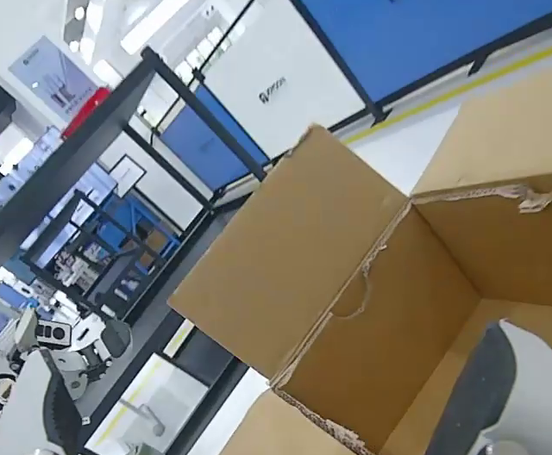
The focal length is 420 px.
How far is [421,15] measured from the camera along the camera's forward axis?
242.1cm

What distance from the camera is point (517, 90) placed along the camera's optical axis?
0.391 m

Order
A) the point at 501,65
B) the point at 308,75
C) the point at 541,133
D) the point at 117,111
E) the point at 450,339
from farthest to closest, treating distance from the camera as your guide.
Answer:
the point at 308,75
the point at 501,65
the point at 117,111
the point at 450,339
the point at 541,133

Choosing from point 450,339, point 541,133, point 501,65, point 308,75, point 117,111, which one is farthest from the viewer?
point 308,75

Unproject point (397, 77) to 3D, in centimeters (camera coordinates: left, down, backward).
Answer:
(-74.2, -90.9, -277.9)

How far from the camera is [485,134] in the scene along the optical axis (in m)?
0.386

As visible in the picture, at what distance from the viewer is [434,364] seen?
0.428 m

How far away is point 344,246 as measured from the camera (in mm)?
383

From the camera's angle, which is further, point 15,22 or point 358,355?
point 15,22

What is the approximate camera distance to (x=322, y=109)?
10.744 feet

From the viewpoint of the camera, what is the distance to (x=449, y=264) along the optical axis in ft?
1.425

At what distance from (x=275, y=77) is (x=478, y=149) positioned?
3.082 metres

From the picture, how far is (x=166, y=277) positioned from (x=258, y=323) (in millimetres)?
769

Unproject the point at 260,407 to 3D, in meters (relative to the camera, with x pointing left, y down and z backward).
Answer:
(0.016, 0.155, -0.337)

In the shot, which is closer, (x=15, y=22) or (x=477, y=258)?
(x=477, y=258)

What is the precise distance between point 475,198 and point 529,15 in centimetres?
228.5

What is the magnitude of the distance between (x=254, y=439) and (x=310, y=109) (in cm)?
319.1

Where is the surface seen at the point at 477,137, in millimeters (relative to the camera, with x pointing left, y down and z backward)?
(-180, -78, -392)

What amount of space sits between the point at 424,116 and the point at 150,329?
2182 millimetres

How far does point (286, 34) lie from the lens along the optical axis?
2.962 m

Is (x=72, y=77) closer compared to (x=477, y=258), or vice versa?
(x=477, y=258)

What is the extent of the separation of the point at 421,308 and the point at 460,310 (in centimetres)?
5.6

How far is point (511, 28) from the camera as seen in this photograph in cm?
222.2
